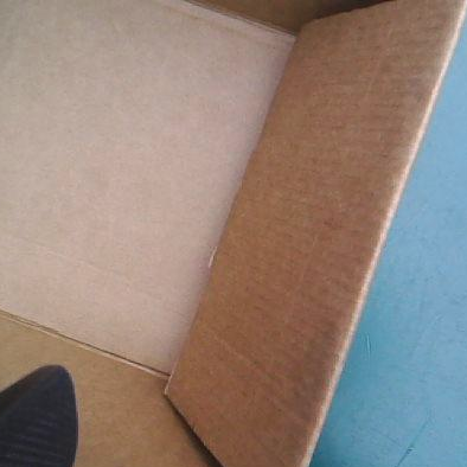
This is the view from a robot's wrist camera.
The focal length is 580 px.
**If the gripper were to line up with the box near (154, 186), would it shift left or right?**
left

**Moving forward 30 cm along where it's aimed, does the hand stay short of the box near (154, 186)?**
no

